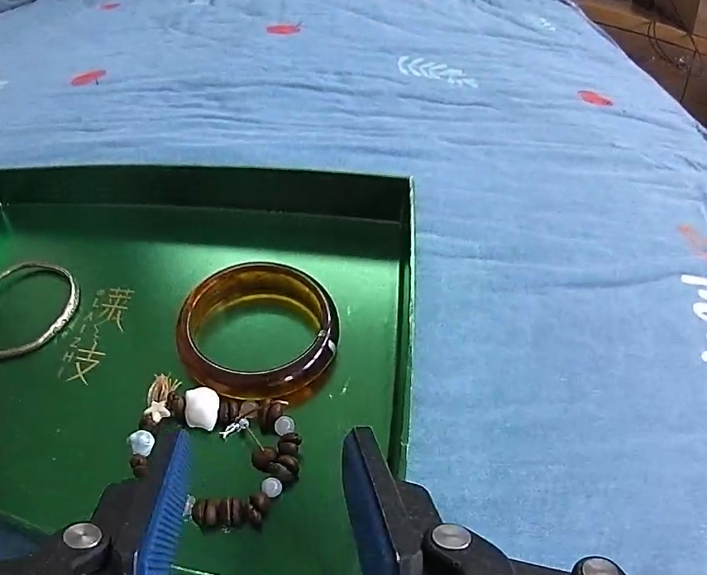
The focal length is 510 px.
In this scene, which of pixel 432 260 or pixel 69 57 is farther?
pixel 69 57

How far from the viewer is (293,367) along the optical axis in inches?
8.27

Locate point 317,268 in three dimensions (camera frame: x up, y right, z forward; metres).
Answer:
(0.010, -0.019, 0.273)

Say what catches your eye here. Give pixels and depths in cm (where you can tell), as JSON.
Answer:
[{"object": "silver bangle", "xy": [25, 309]}, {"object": "green tray", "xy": [408, 321], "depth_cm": 21.8}, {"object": "beaded bracelet", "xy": [246, 471]}, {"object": "thick amber bangle", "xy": [259, 333]}]

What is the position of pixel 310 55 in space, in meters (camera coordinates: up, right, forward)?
(0.255, -0.040, 0.520)

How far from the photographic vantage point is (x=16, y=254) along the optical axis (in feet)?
0.892

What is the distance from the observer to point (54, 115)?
0.422 meters

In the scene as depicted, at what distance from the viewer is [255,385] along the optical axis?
0.673 ft

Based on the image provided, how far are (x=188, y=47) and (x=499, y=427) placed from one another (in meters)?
0.553

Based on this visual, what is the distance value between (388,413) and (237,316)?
0.088m

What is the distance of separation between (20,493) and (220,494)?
8.9 centimetres

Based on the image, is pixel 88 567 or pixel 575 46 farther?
pixel 575 46

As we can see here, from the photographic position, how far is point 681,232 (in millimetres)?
320

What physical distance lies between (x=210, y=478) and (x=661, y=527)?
0.195 m

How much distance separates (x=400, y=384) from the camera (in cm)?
20.8

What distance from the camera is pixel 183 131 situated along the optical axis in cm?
38.9

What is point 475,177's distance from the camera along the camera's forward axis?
351mm

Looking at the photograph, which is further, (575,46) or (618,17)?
(618,17)
